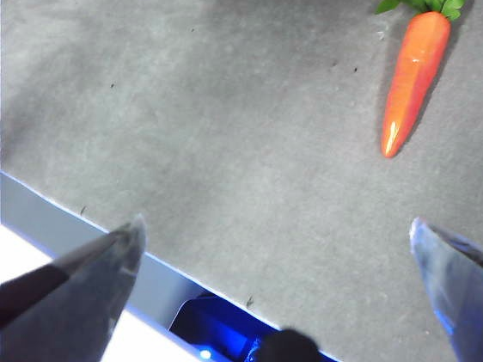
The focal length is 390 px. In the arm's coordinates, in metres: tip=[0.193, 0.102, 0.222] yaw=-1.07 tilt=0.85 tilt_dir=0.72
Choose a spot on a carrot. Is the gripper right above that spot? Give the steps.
Carrot: pixel (414, 79)
Spot straight below the gripper: (341, 296)
Error right in the picture ≈ 0.079 m
Error up in the picture ≈ 0.177 m
Picture right, in the arm's axes = (cos(yaw), sin(yaw)) = (cos(-1.07), sin(-1.07)) = (0.480, -0.877)
Picture up, in the arm's axes = (-sin(yaw), cos(yaw)) = (0.877, 0.480)
Move = error right × picture right + error up × picture up = 0.079 × (0.480, -0.877) + 0.177 × (0.877, 0.480) = (0.193, 0.016) m
Goal = tip + move = (0.193, 0.102) + (0.193, 0.016) = (0.386, 0.118) m
Length of the move = √(0.193² + 0.016²) = 0.194 m
Lined up (within 0.02 m)? 0.194 ≥ 0.02, so no
